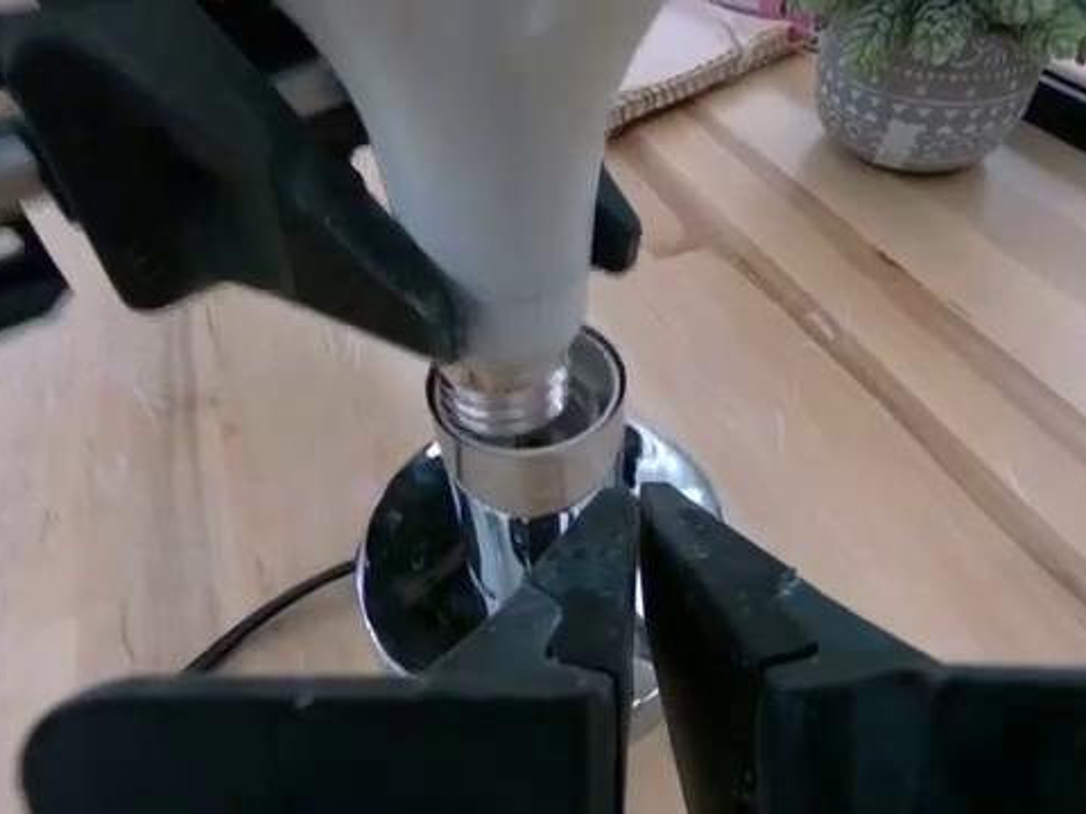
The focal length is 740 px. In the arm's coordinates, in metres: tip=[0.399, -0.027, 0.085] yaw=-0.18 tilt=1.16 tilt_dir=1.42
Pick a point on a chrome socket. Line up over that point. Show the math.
Chrome socket: at (526, 462)
Spot straight below the gripper: (640, 767)
Gap right in the image ≈ -0.020 m
Gap up in the image ≈ 0.026 m
Image right, in the arm's axes = (cos(yaw), sin(yaw)) = (cos(-0.18), sin(-0.18)) = (0.984, -0.179)
Image up, in the arm's axes = (-sin(yaw), cos(yaw)) = (0.179, 0.984)
Move = gap right * image right + gap up * image up = -0.020 * (0.984, -0.179) + 0.026 * (0.179, 0.984) = (-0.015, 0.029) m
Goal = tip + move = (0.399, -0.027) + (-0.015, 0.029) = (0.384, 0.002) m
Distance to move = sqrt((-0.015)^2 + 0.029^2) = 0.033 m
Lined up before the move (within 0.02 m)? 0.033 >= 0.02, so no
